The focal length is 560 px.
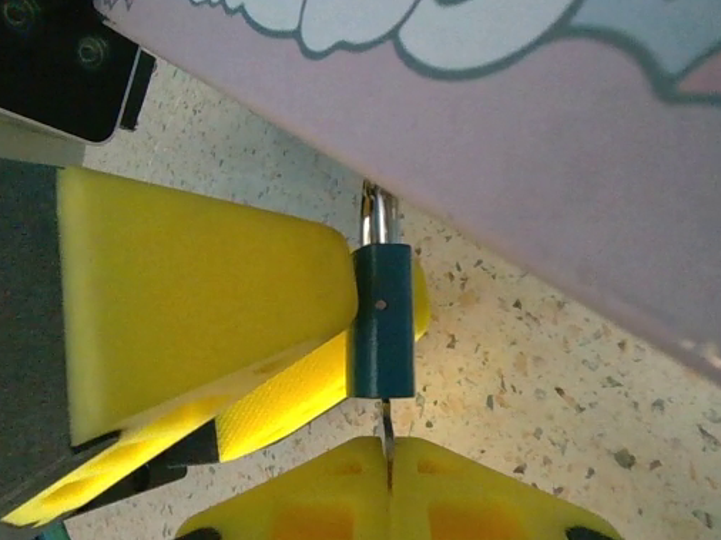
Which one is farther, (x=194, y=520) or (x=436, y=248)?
(x=436, y=248)

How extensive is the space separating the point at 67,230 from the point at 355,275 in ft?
0.139

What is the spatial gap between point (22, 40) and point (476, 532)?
5.26 inches

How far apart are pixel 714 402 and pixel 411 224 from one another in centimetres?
8.1

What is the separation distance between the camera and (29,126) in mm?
131

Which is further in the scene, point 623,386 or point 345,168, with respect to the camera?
point 345,168

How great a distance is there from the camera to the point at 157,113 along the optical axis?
0.286 meters

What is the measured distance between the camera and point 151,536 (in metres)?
0.242

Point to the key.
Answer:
(386, 432)

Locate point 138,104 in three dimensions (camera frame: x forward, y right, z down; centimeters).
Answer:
(15.5, -6.1, -4.6)

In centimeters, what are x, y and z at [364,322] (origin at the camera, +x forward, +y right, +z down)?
(8.8, 0.1, 0.8)

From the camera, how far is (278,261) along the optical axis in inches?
3.10

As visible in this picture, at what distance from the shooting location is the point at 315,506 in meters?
0.073

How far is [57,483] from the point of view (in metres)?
0.070

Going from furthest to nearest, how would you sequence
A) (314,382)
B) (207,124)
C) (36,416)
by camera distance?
(207,124), (314,382), (36,416)

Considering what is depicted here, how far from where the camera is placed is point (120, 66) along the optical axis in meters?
0.146

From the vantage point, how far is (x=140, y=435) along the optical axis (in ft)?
0.239

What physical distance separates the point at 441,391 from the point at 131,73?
11.6cm
